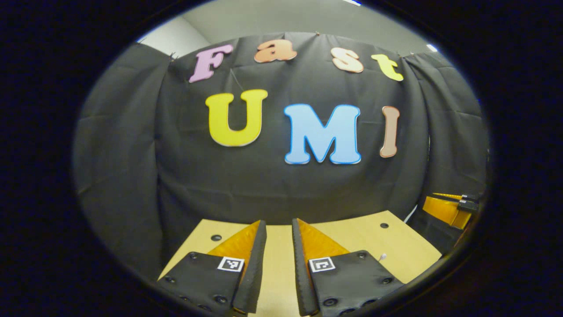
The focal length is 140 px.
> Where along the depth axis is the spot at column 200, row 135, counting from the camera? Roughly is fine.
About 0.57 m
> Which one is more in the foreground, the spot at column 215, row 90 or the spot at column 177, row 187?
The spot at column 215, row 90
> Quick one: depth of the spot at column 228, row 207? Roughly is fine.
About 0.60 m
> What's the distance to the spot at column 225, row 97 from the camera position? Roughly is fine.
About 0.53 m
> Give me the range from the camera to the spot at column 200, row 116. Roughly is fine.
About 0.55 m
